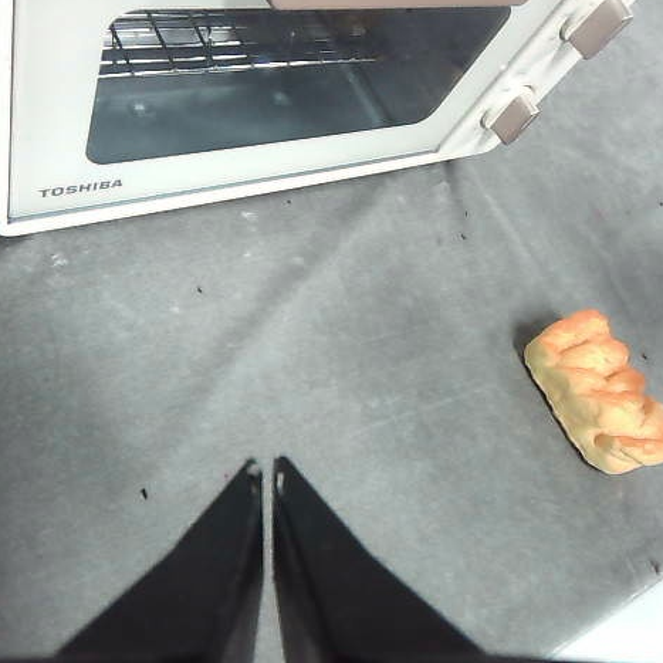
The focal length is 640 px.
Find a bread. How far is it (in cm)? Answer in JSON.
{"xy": [616, 425], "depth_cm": 39.1}
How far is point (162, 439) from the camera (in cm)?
32.9
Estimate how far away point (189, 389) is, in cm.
34.7
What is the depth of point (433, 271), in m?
0.46
